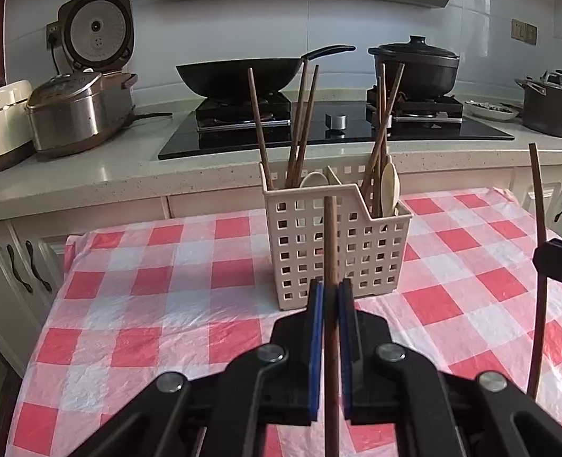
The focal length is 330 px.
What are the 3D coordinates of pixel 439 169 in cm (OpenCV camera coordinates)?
(29.3, -10.8, 55.0)

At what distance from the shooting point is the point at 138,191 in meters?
0.503

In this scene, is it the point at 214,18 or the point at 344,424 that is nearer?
the point at 344,424

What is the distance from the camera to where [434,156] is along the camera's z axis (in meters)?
0.537

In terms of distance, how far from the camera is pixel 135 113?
929 mm

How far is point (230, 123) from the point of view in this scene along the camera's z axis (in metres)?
0.688

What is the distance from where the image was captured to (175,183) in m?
0.506

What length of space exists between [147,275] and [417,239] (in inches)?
15.52

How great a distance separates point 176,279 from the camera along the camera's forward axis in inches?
16.33

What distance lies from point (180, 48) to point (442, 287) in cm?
99.1

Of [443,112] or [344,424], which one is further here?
[443,112]

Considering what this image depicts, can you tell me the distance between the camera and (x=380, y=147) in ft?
1.149

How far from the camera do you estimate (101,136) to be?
2.268 ft

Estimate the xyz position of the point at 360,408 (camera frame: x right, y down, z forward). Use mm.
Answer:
(17, 41, 65)

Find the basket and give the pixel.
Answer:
(344, 253)

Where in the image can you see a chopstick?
(331, 338)

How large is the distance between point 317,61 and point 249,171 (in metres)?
0.673

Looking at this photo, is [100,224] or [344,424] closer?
[344,424]

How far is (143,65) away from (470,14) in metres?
1.212

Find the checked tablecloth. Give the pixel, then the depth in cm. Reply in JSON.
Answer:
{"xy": [174, 301], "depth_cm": 38.0}
